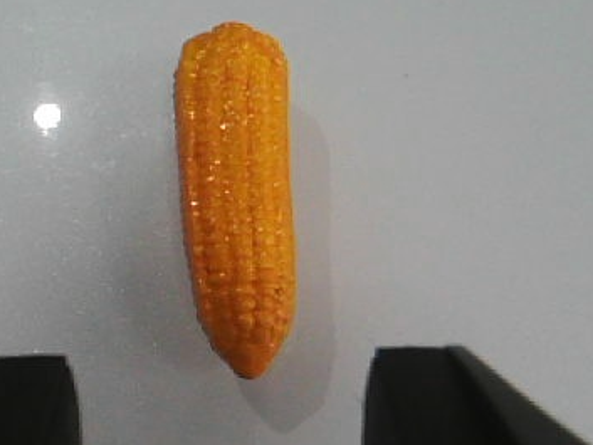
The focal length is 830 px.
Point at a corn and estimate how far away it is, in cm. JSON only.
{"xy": [234, 66], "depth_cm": 31.4}
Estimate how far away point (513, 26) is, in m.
0.355
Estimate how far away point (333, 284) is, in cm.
32.1
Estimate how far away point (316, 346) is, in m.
0.312
